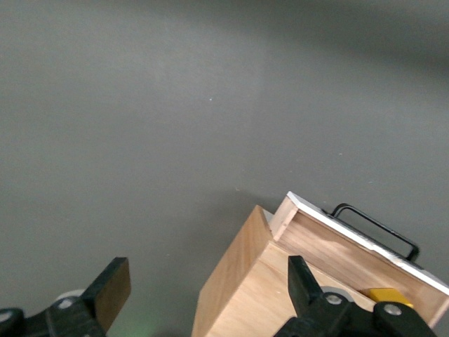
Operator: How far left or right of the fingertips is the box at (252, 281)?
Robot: Right: 5.0 centimetres
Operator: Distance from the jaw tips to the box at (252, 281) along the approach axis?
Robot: 24.5 centimetres
